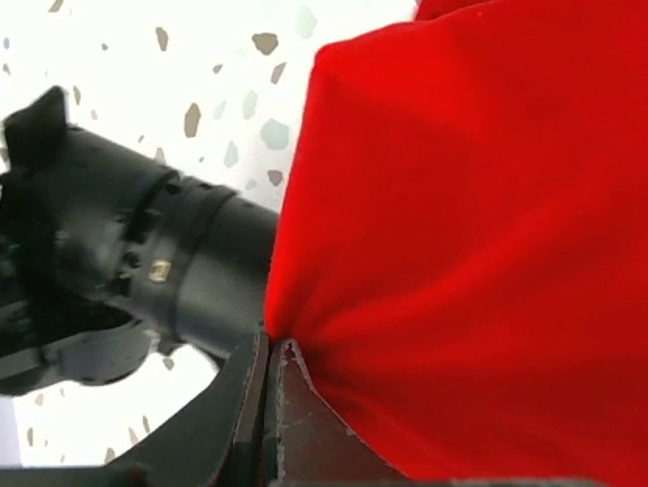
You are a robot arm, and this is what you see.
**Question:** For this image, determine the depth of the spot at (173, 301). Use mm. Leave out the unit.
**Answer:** 201

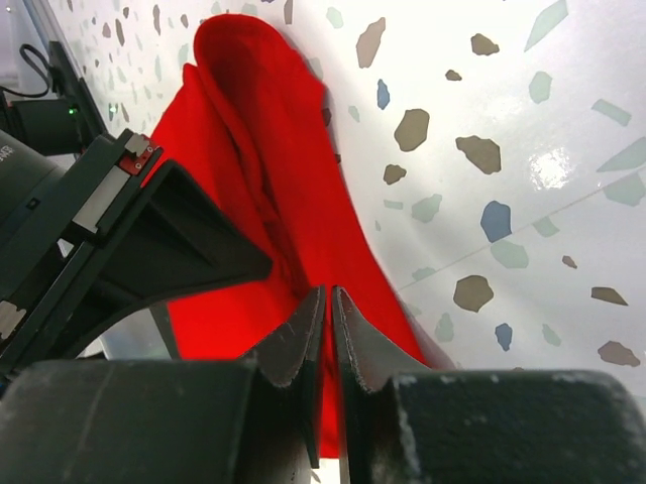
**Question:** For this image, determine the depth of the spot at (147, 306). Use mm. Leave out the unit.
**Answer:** 161

